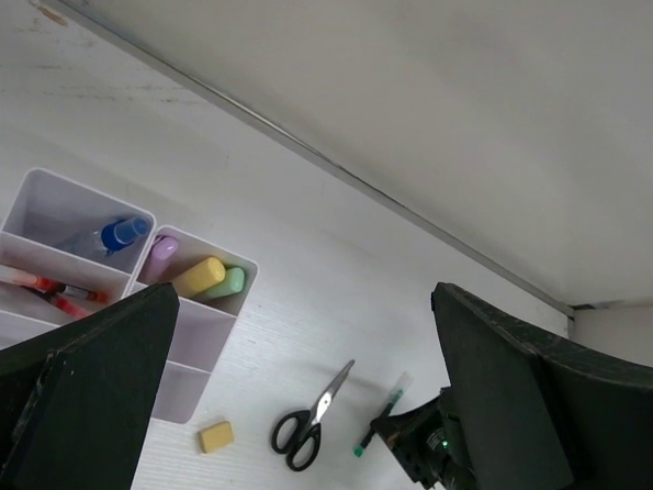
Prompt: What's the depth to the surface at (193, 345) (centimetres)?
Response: ~44.2 cm

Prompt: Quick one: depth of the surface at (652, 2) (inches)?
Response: ~14.1 in

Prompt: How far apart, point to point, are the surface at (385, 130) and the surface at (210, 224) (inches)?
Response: ~10.4 in

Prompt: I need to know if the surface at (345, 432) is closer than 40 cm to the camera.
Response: no

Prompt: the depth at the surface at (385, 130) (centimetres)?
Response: ~57.8 cm

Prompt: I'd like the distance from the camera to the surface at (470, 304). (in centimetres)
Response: ~11.8 cm

